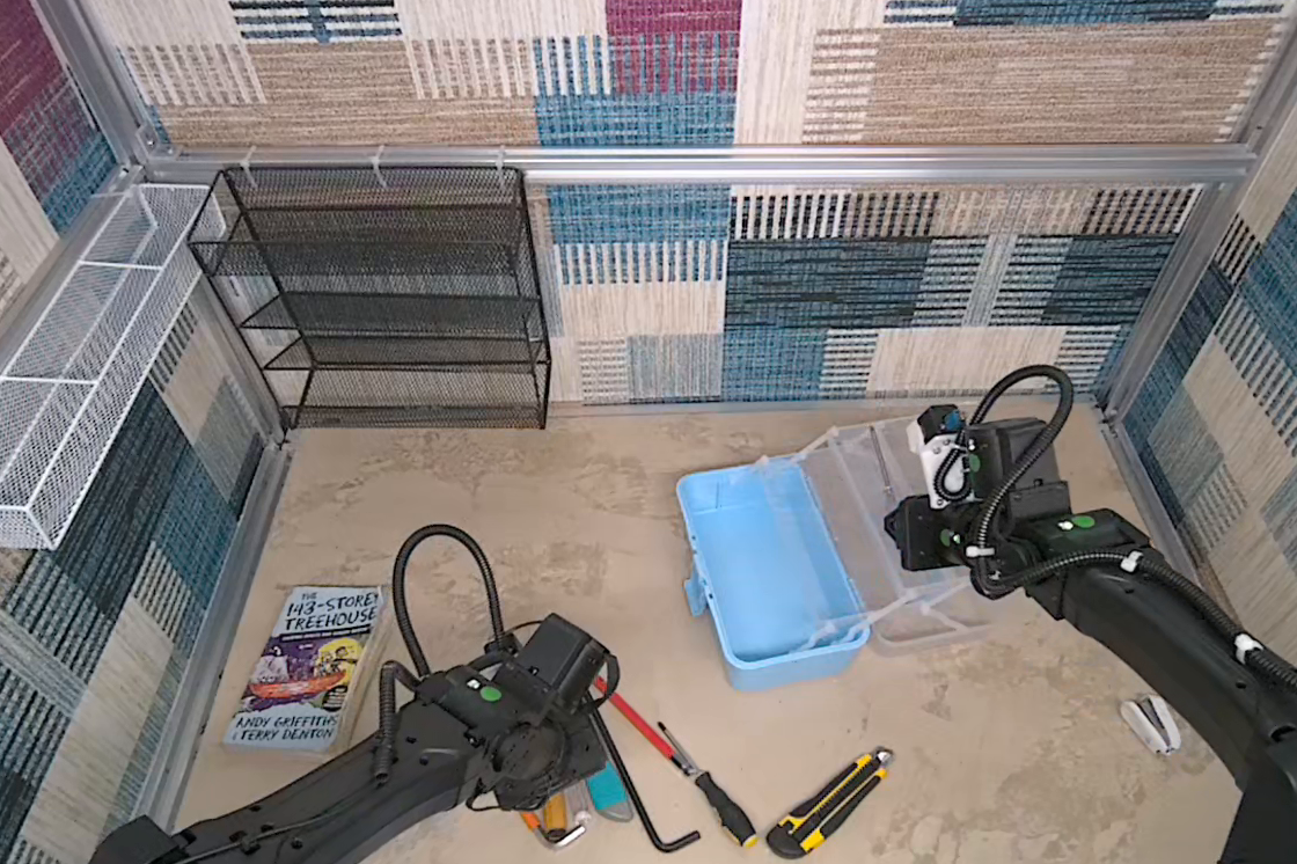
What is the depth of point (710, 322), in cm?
117.2
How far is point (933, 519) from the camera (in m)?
0.789
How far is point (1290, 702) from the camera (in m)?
0.481
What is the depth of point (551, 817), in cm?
85.9
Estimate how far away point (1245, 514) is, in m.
1.015
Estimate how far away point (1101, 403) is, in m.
1.260
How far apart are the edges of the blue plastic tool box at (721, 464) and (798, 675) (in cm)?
28.2
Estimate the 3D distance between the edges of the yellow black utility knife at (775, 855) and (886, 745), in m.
0.164
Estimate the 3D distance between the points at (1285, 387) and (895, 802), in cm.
60.6
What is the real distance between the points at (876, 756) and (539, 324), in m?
0.650
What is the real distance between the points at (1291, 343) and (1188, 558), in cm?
31.0
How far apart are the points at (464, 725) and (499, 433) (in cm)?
68.0
